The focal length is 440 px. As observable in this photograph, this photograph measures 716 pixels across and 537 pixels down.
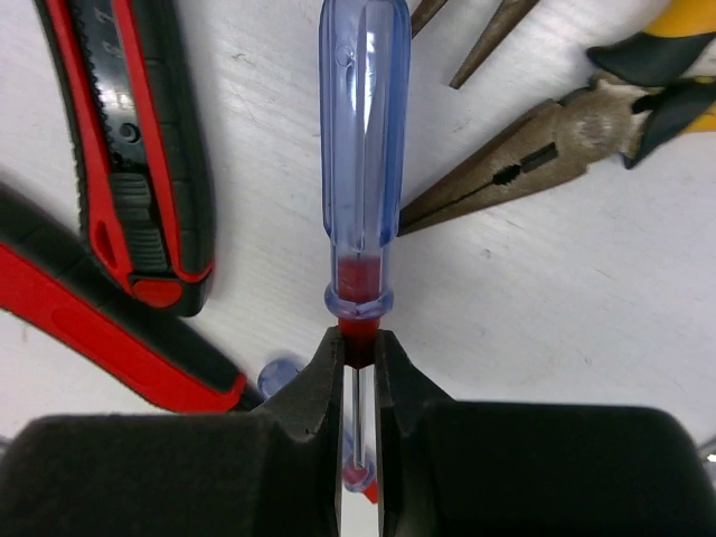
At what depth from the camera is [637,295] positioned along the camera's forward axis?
14.5 cm

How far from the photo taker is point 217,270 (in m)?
0.156

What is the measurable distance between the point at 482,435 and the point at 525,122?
10.2 centimetres

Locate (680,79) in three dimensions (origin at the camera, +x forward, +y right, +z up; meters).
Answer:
(0.106, 0.077, 0.047)

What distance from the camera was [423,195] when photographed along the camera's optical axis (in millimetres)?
131

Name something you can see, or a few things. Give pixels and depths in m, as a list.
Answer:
- larger blue-handled screwdriver (358, 123): 0.097 m

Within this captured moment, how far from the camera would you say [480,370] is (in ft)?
0.548

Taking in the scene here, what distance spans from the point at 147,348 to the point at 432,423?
5.63 inches

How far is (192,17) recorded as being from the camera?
0.117m

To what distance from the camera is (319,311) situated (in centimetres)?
16.1

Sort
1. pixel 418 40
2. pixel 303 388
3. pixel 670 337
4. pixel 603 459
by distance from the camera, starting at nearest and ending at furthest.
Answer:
pixel 603 459
pixel 303 388
pixel 418 40
pixel 670 337

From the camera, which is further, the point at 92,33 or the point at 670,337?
the point at 670,337

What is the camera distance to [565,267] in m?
0.143

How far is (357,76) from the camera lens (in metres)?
0.093

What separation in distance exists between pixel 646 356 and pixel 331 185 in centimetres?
13.0

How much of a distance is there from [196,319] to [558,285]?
13.2cm

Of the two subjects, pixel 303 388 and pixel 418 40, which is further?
pixel 418 40

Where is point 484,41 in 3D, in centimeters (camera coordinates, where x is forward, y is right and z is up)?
(10.9, 3.0, 5.7)
